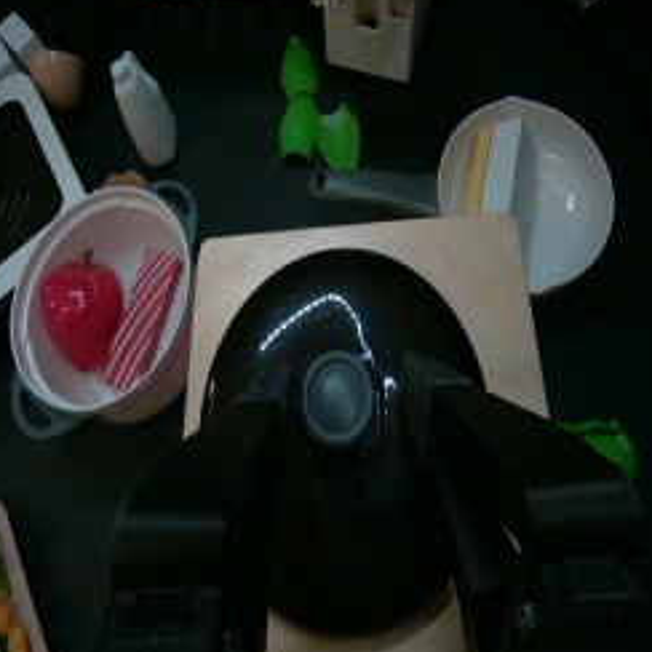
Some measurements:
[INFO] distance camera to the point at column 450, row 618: 15.0cm
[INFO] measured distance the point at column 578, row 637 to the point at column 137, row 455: 27.4cm
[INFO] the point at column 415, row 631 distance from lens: 14.8cm
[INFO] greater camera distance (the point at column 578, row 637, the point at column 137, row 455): The point at column 137, row 455
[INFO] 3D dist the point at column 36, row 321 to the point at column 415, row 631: 26.7cm
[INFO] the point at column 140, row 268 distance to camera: 28.9cm
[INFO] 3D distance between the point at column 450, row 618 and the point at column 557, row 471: 9.5cm
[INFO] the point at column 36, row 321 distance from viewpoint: 27.3cm
